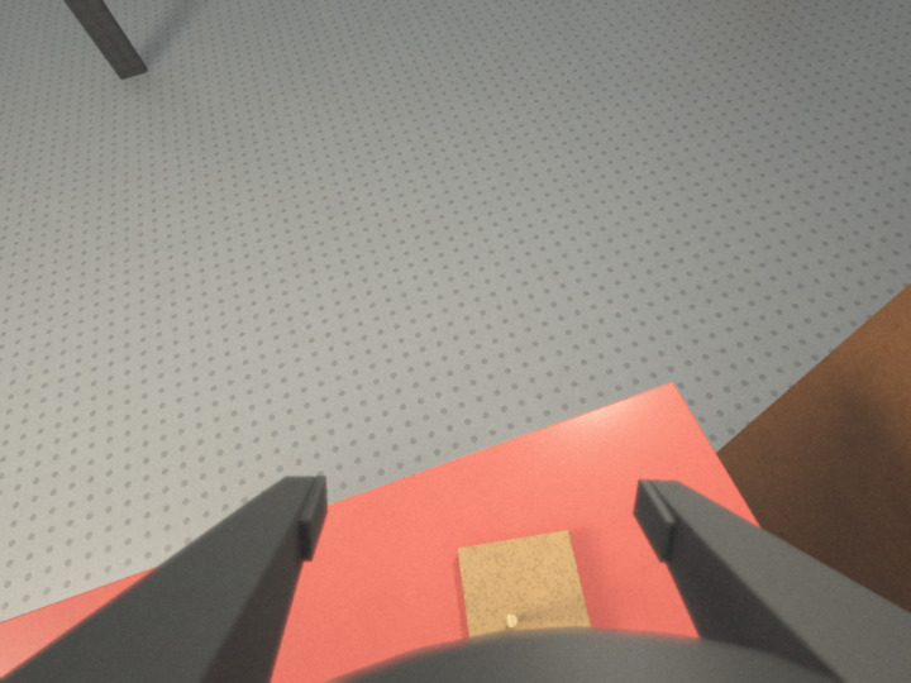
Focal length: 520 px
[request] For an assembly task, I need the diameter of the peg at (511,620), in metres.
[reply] 0.009
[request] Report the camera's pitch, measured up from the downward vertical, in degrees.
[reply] 29
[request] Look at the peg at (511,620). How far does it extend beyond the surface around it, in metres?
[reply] 0.054
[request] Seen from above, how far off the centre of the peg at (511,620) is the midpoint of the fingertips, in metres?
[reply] 0.019
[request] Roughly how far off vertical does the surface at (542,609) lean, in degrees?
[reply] 90
